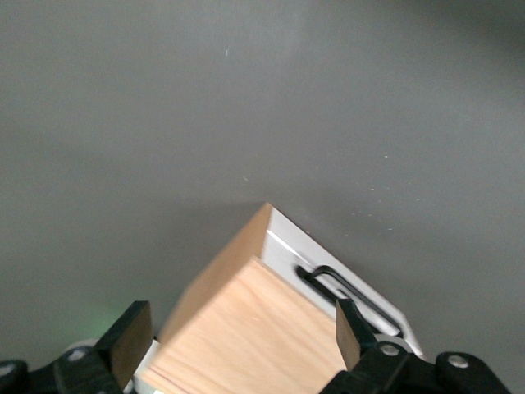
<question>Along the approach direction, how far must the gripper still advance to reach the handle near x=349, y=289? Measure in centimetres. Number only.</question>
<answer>25.7</answer>
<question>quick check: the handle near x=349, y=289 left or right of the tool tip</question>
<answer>right</answer>
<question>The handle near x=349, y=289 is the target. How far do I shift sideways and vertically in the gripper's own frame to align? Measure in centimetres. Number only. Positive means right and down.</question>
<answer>(12.3, 8.0)</answer>
